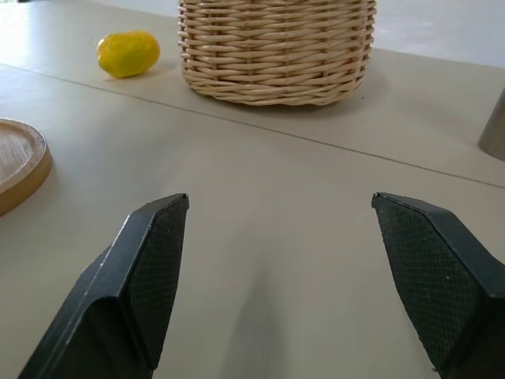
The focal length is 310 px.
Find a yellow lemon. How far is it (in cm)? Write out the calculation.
Pixel: (127, 54)
Edge pixels: (98, 59), (160, 49)
Apparent size = sqrt((160 - 98)^2 + (59 - 49)^2) = 63 px
True size ≈ 7.0 cm
Depth = focal length * true size / apparent size = 310 * 7.0 / 63 = 34.4 cm
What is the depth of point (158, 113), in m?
0.304
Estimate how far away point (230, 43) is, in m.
0.267
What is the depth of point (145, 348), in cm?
6.4
